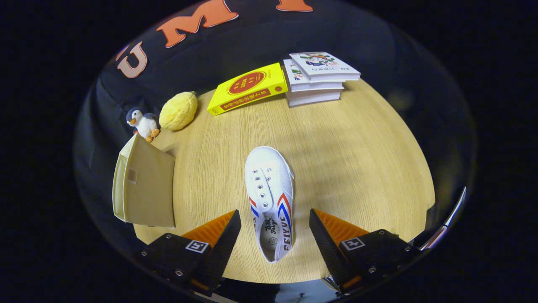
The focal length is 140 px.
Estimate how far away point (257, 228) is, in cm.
18.5
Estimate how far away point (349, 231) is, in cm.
8.7
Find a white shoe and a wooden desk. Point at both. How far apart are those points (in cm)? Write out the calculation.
White shoe: pixel (270, 198), depth ~ 20.4 cm
Wooden desk: pixel (344, 160), depth ~ 25.3 cm
Gap in the image plane ~ 16.2 cm
Depth gap = 25.3 - 20.4 = 4.9 cm
Distance = sqrt(gap in the image plane**2 + depth gap**2) = sqrt(16.2**2 + 4.9**2) = 16.9 cm
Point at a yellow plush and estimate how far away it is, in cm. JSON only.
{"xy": [179, 110], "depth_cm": 36.6}
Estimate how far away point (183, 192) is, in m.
0.32
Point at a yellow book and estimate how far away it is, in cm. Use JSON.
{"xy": [247, 88], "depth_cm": 35.7}
